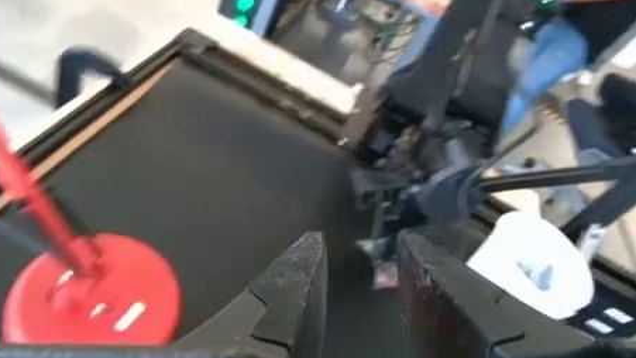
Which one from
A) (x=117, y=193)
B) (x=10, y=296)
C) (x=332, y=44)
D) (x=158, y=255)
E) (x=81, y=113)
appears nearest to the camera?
(x=10, y=296)

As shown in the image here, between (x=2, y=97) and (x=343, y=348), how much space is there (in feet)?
5.471

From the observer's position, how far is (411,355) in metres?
0.549

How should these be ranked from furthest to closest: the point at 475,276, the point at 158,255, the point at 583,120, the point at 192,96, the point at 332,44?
1. the point at 332,44
2. the point at 583,120
3. the point at 192,96
4. the point at 158,255
5. the point at 475,276

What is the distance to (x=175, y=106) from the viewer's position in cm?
67.6

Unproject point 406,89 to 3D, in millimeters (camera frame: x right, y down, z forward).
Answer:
(130, -131, 668)

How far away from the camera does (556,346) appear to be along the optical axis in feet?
0.188

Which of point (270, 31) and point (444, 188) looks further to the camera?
point (270, 31)

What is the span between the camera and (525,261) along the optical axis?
654 millimetres

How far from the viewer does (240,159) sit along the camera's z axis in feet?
2.150

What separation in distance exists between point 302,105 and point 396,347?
425mm

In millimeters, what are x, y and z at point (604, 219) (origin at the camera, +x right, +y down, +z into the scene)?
(455, 64, 714)

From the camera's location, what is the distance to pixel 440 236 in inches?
28.05

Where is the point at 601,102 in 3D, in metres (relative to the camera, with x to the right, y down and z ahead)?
(1.489, -0.404, 2.358)

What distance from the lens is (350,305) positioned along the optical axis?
56.3 cm

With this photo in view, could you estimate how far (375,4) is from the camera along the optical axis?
2723 millimetres

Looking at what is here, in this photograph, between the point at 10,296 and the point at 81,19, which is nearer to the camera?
the point at 10,296

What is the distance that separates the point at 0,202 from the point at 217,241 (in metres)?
0.229

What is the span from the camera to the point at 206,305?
1.609ft

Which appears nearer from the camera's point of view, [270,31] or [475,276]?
[475,276]

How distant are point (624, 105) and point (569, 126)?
31.9 cm

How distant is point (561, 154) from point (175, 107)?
115.15 inches

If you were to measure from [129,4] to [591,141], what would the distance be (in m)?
2.356
